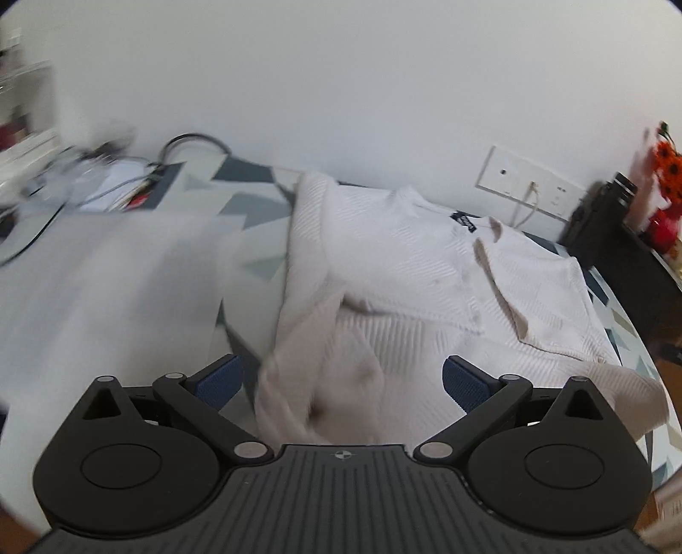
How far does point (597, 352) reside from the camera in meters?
0.34

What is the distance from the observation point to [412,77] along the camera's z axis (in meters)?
0.43

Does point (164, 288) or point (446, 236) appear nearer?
point (164, 288)

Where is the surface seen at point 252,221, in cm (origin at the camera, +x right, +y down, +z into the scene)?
(-11.7, -8.0, 39.5)

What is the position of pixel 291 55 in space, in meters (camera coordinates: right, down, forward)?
(-0.080, -0.360, 0.404)

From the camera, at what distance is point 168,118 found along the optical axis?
0.45m

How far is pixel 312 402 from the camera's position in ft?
0.73

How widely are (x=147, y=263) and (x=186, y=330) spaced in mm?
109

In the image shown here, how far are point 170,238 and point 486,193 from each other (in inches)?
22.03

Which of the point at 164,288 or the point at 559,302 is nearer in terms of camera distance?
the point at 164,288

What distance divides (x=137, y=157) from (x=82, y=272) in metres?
0.32

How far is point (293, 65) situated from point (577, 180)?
2.056 feet

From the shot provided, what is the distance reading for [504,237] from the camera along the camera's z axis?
20.47 inches

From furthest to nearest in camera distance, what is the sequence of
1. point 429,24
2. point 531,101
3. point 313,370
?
point 531,101
point 429,24
point 313,370

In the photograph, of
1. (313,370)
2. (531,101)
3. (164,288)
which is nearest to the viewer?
(313,370)

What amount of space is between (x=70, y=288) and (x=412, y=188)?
0.53 metres

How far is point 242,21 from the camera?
35.5cm

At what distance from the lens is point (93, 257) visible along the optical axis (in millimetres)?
280

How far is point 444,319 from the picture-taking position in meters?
0.33

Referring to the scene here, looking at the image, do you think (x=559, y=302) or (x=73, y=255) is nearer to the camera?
(x=73, y=255)

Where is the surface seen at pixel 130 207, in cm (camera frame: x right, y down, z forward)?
(-30.4, -10.8, 37.3)

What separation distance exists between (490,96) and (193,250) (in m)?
0.53

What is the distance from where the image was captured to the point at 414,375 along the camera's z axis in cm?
27.2
